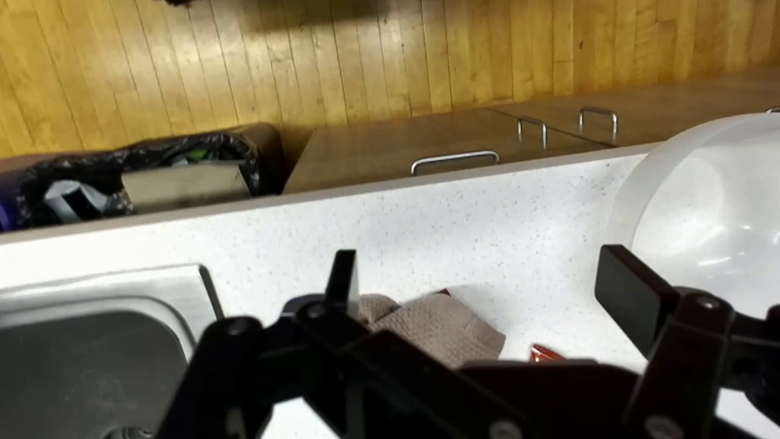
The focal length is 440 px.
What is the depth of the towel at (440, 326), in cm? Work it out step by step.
Physical size: about 13.0 cm
Opposite edges: (371, 294), (498, 354)
Apparent size = sqrt((498 - 371)^2 + (354 - 294)^2) = 140 px
Depth = focal length * physical size / apparent size = 440 * 13.0 / 140 = 40.9 cm
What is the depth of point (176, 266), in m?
0.408
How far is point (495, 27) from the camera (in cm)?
119.6
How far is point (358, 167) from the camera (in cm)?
73.1
